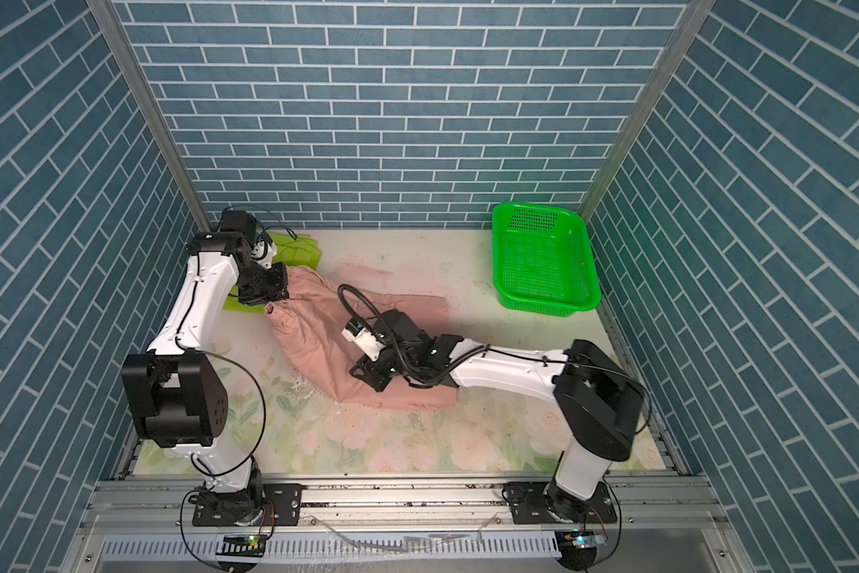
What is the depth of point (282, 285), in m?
0.757
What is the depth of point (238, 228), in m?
0.687
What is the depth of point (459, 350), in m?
0.622
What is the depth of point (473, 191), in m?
1.176
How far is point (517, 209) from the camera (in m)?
1.202
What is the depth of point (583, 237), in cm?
111.2
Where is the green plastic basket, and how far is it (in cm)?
(544, 256), 118.2 cm
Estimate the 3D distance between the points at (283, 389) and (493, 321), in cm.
56.6
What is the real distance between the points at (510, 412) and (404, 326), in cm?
39.1
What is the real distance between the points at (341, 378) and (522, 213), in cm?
75.2
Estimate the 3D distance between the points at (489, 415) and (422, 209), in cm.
64.2
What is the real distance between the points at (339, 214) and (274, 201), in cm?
20.5
